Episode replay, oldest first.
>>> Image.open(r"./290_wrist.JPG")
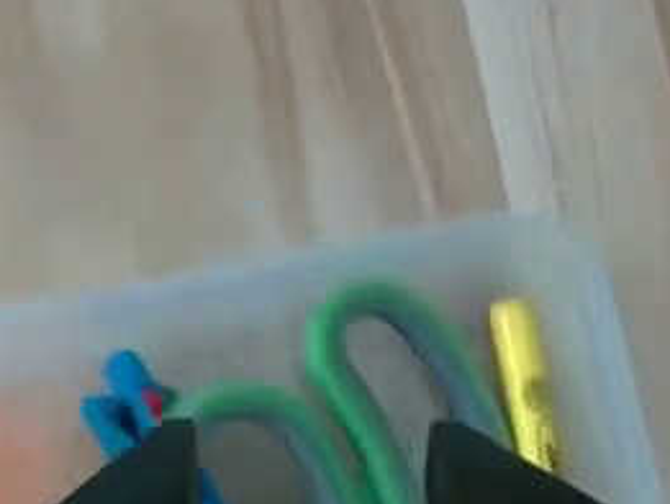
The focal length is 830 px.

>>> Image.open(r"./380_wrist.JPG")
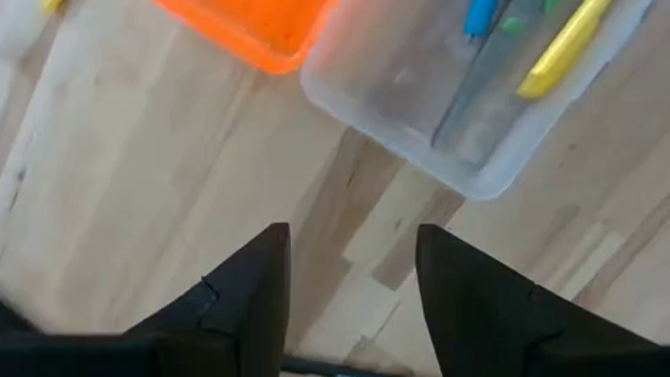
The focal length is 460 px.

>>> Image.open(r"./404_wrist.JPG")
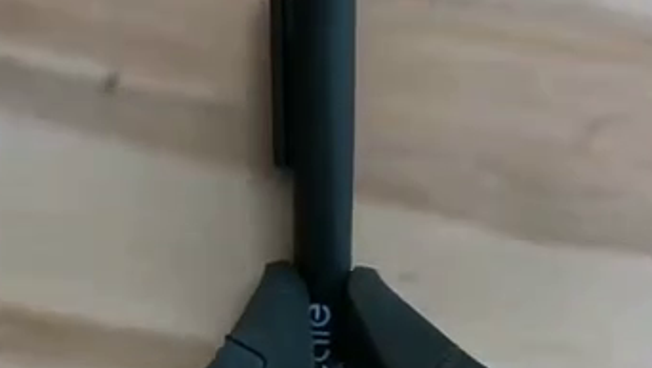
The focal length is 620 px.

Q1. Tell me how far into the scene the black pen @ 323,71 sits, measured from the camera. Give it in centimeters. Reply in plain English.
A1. Seen from the camera, the black pen @ 323,71 lies at a depth of 9.6 centimeters.

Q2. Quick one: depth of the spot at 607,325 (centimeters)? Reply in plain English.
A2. Measured from the camera, the spot at 607,325 is 11.9 centimeters away.

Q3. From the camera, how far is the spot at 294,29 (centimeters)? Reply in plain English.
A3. The depth of the spot at 294,29 is 9.8 centimeters.

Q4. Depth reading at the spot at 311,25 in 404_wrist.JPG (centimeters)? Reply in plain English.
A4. The depth at the spot at 311,25 in 404_wrist.JPG is 9.5 centimeters.

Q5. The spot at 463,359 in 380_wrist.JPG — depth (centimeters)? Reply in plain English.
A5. The distance from the camera to the spot at 463,359 in 380_wrist.JPG is 8.2 centimeters.

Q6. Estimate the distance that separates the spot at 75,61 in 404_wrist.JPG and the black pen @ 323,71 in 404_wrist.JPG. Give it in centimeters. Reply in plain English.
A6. The vector from the spot at 75,61 in 404_wrist.JPG to the black pen @ 323,71 in 404_wrist.JPG has a length of 4.1 centimeters.

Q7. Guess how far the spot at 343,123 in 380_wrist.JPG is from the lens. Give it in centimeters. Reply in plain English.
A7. The range from the camera to the spot at 343,123 in 380_wrist.JPG is 30.4 centimeters.

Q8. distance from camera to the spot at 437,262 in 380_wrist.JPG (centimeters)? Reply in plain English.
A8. The camera sees the spot at 437,262 in 380_wrist.JPG at a depth of 9.1 centimeters.

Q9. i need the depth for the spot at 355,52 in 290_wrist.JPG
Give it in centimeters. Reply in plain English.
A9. The spot at 355,52 in 290_wrist.JPG is at a depth of 21.2 centimeters.

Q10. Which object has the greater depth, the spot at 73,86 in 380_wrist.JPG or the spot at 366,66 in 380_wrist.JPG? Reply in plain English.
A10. Between the spot at 366,66 in 380_wrist.JPG and the spot at 73,86 in 380_wrist.JPG, the one that lies farther from the camera is the spot at 73,86 in 380_wrist.JPG.

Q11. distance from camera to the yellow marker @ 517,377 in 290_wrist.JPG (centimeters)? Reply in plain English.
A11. The yellow marker @ 517,377 in 290_wrist.JPG appears at a camera distance of 18.3 centimeters.

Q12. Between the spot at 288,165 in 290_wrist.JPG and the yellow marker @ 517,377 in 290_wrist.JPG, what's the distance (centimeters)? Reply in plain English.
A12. The real-world distance between the spot at 288,165 in 290_wrist.JPG and the yellow marker @ 517,377 in 290_wrist.JPG is approximately 7.3 centimeters.

